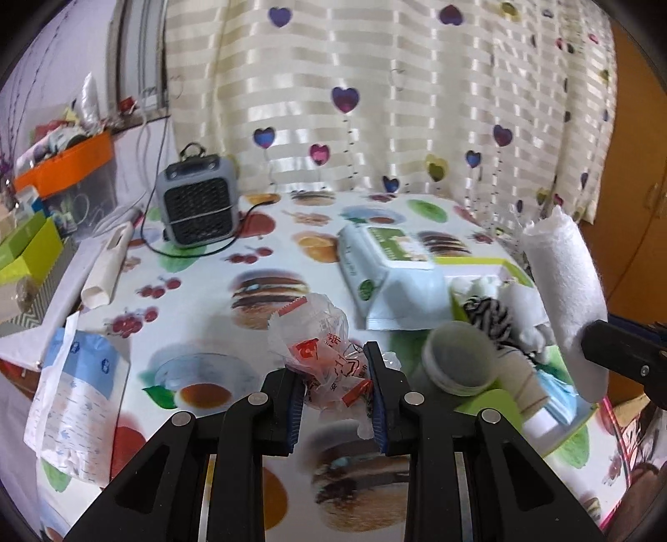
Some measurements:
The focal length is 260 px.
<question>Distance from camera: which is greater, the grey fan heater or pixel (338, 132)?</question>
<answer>pixel (338, 132)</answer>
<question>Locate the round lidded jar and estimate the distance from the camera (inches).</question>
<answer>(458, 358), 7in</answer>
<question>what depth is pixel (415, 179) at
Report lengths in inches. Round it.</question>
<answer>24in</answer>
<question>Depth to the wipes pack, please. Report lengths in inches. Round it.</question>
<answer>10in</answer>
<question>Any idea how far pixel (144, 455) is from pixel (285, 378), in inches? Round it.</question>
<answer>2in</answer>
